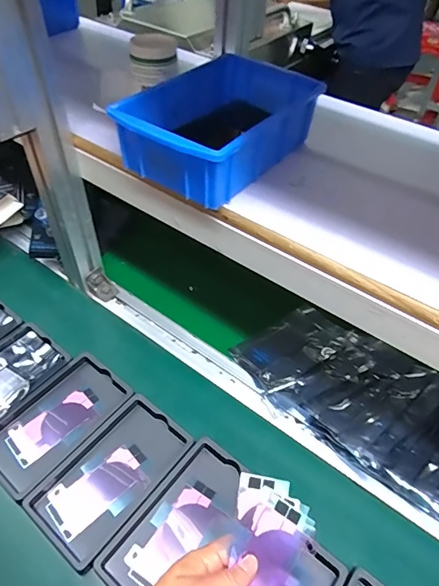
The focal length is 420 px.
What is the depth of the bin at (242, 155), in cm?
43.6
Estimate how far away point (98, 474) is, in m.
0.44
